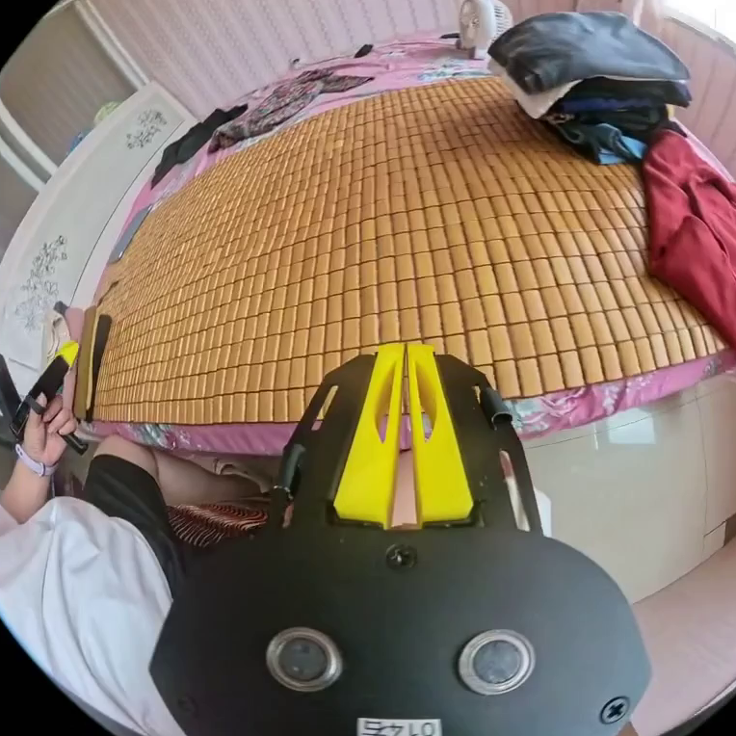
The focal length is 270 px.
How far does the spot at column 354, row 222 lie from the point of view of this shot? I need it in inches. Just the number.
15.6
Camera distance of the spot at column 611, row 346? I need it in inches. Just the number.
8.9
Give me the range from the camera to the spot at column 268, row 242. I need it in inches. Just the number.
18.1
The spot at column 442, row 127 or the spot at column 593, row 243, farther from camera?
spot at column 442, row 127
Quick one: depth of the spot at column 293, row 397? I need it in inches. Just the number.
13.6
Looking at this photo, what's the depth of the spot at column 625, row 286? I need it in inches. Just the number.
9.0
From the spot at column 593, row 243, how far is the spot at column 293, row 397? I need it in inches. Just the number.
18.1
